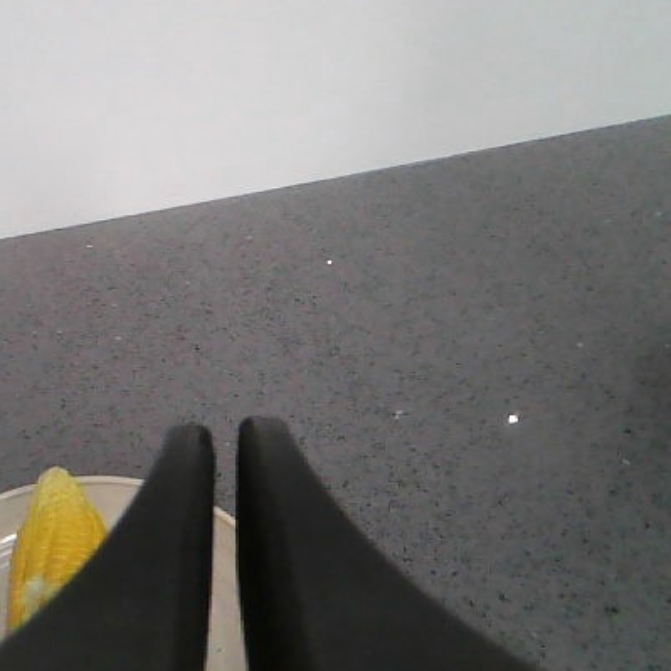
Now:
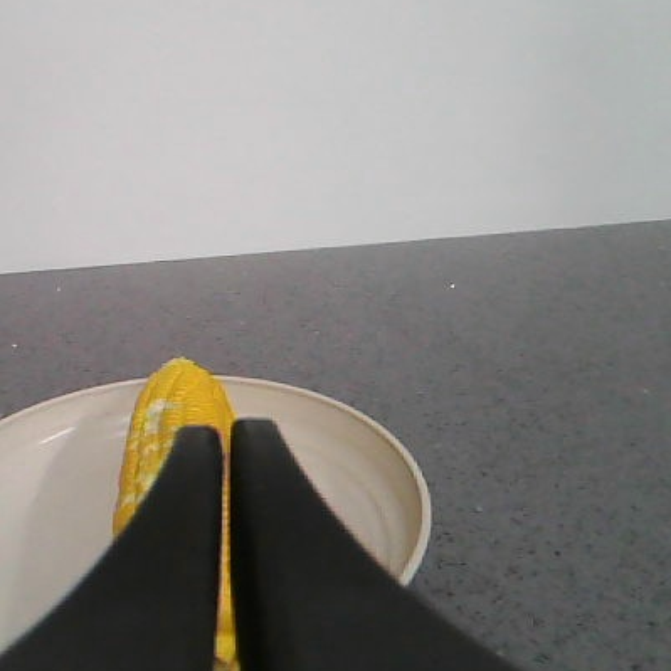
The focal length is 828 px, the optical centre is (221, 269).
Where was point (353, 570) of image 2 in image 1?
on the gripper
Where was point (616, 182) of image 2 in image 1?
[487, 108]
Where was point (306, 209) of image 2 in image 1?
[175, 166]
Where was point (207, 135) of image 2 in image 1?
[57, 99]
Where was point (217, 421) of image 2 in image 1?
hidden
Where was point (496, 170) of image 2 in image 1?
[369, 107]
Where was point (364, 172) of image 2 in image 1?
[232, 122]
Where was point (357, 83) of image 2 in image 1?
[218, 29]
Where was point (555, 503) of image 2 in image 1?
hidden
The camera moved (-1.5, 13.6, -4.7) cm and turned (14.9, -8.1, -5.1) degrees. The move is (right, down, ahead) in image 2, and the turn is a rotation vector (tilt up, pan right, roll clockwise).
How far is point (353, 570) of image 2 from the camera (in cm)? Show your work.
Same point in image 1: it moves with the camera, so can't triangulate
Depth by eye ≈ 7.5 cm
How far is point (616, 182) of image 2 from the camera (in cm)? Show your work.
Same point in image 1: (487, 108)
Lens distortion: small
Without the rotation = (487, 108) rotated by (-14.9, 8.1, 5.1) degrees = (623, 353)
Shift in y = 353 - 182 = 171 px
Pixels from centre = 353 - 269 = 84 px
Depth = (focal length · move down - pixels from centre · move ahead) / shift = (828 · 13.6 - 84 · (-4.7)) / 171 = (11260.8 - (-394.8)) / 171 = 11655.6 / 171 = 68.2 cm
